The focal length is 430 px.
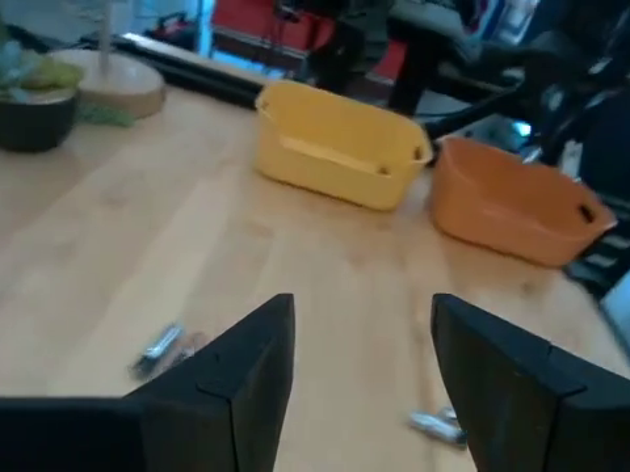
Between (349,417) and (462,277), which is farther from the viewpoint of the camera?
(462,277)

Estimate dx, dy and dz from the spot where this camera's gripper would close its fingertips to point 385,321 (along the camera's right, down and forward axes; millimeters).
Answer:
(49, 55, 259)

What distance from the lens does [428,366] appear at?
34.1 centimetres

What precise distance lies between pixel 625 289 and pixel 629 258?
196.5 cm

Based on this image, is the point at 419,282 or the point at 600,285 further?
the point at 600,285

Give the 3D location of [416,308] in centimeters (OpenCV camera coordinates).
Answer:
(9.5, 6.8, 39.4)

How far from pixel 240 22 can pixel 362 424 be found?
2.51m

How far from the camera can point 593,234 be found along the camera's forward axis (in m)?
0.48

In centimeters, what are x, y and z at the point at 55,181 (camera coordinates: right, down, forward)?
(-24.0, -5.0, 39.7)

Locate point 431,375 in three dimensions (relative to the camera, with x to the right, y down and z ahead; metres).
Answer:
(0.092, 0.111, 0.334)

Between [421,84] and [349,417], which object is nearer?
[349,417]

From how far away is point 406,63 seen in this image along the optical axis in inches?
42.60

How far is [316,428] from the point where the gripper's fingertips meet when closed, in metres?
0.19

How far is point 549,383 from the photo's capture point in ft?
0.20

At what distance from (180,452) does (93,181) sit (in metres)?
0.42

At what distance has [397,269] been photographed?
1.421 feet

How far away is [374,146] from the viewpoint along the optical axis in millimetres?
589

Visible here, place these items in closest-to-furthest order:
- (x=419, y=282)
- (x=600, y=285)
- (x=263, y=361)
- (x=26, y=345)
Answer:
(x=263, y=361), (x=26, y=345), (x=419, y=282), (x=600, y=285)

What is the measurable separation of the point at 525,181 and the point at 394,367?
39.7cm

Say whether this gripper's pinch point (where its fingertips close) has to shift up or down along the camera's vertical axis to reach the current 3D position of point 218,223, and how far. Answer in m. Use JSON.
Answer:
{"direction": "up", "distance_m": 0.032}

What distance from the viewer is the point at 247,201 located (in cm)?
45.9

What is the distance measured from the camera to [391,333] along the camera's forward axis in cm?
35.9

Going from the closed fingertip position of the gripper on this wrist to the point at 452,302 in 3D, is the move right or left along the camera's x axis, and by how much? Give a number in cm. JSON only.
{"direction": "right", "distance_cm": 1.9}

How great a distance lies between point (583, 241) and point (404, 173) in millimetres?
228

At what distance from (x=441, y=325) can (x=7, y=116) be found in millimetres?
426

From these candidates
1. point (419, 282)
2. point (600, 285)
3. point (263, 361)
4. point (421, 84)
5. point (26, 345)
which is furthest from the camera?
point (421, 84)

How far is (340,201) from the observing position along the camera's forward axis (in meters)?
0.51
